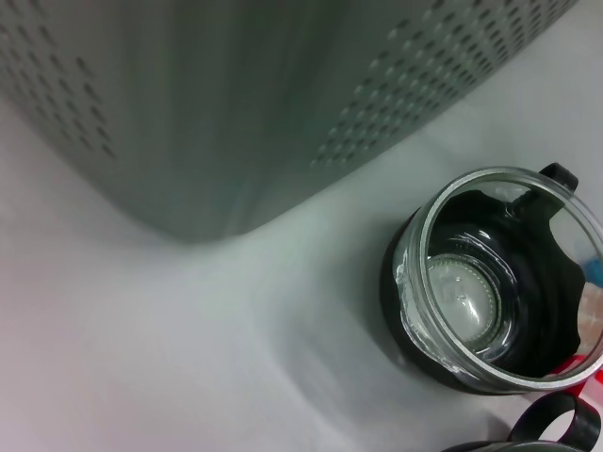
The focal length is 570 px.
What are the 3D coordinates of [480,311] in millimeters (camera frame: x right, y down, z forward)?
(72, 32, 224)

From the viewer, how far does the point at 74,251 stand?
203 millimetres

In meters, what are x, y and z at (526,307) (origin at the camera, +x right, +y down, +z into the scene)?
(0.087, 0.029, 0.218)

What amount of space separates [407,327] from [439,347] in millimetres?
14

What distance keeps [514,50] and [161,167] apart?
15.9 centimetres

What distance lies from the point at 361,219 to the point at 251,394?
8.1 cm

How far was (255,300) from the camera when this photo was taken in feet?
0.693

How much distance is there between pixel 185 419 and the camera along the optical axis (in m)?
0.193

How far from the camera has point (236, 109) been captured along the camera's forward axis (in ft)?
0.389

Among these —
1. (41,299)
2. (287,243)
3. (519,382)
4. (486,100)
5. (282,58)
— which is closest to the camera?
(282,58)

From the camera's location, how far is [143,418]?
19.0cm

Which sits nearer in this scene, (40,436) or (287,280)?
(40,436)

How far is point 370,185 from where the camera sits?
0.238m

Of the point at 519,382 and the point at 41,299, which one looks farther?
the point at 41,299

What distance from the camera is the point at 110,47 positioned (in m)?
0.107

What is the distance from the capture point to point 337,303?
217 millimetres

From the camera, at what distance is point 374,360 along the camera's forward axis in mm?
213

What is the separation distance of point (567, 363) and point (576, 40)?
177mm

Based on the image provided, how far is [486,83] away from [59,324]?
0.208m

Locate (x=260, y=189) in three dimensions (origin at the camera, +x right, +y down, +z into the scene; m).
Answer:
(-0.010, -0.012, 0.169)

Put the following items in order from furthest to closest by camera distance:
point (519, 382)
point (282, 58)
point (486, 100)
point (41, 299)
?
point (486, 100) > point (41, 299) > point (519, 382) > point (282, 58)

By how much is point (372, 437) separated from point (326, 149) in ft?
0.346

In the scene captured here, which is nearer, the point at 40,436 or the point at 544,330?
the point at 40,436
